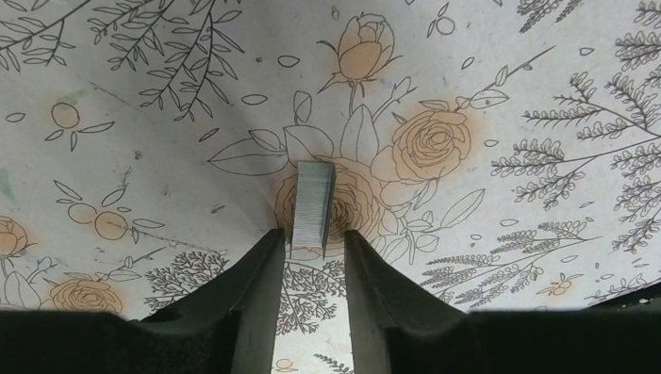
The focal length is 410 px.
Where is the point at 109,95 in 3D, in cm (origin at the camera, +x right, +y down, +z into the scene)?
(-6.5, -2.7, 11.7)

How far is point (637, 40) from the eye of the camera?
4.77 inches

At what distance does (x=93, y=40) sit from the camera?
0.357ft

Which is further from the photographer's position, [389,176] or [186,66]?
[389,176]

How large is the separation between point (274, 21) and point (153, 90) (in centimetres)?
4.1

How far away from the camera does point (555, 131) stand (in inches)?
5.34

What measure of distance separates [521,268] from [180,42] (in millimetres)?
154

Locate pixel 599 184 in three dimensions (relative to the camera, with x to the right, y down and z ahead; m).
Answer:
(0.098, -0.001, 0.149)

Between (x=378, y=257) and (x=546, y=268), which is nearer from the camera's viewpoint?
(x=378, y=257)

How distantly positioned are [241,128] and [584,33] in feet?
0.347

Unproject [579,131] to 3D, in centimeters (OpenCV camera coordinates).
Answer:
(8.3, -1.9, 13.7)

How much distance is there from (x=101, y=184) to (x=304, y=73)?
77 mm

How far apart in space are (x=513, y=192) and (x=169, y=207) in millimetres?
123

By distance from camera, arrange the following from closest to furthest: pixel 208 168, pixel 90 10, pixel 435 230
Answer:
pixel 90 10
pixel 208 168
pixel 435 230

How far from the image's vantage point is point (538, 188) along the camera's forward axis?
0.148 m

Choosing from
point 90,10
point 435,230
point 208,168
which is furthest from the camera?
point 435,230

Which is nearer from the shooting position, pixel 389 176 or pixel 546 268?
pixel 389 176

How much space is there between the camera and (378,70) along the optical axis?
12.0 cm

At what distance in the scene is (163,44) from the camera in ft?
0.364

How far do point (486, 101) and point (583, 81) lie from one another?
1.20 inches

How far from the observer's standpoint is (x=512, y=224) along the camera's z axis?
156 millimetres

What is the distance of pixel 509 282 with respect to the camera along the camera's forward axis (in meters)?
0.173

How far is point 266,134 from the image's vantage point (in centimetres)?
12.8
